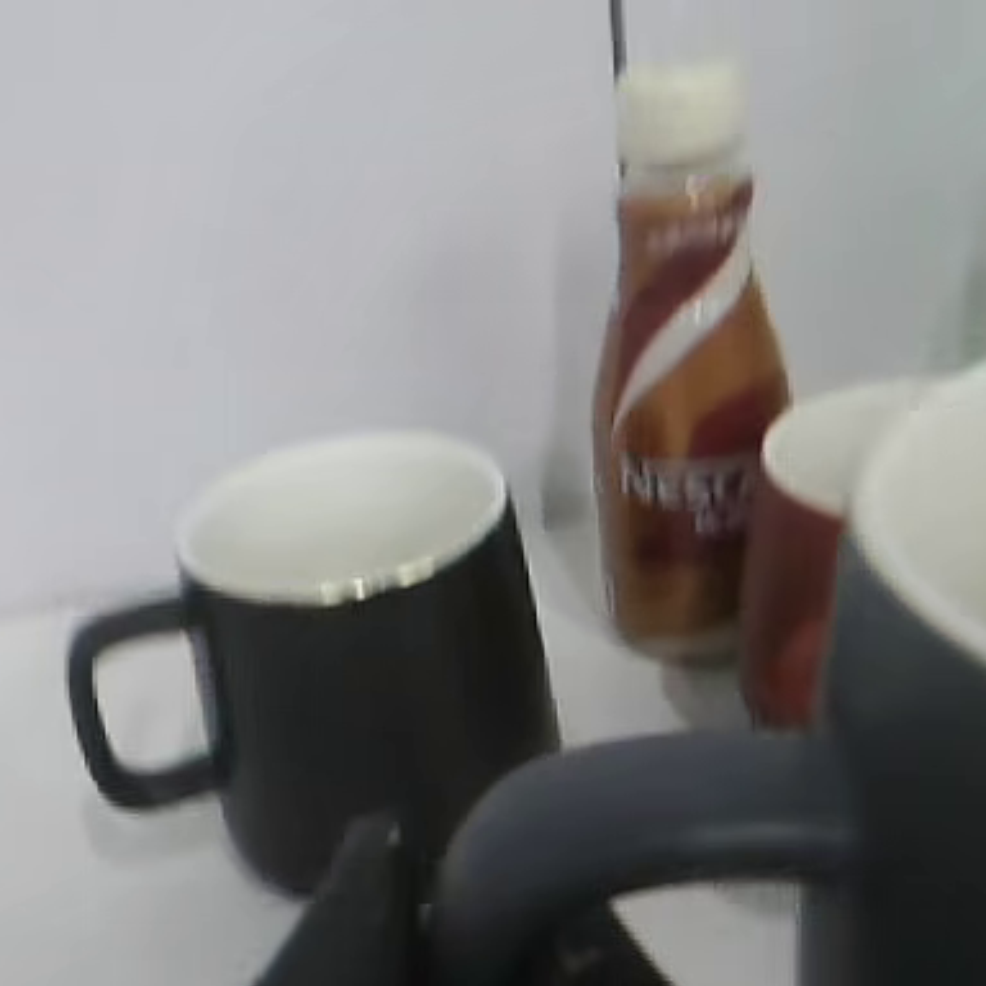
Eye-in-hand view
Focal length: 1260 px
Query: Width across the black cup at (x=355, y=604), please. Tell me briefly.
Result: Roughly 4.4 in.
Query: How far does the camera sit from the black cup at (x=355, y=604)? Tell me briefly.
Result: Approximately 10.5 in.
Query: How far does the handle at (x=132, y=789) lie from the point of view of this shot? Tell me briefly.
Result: Its depth is about 12.1 in.
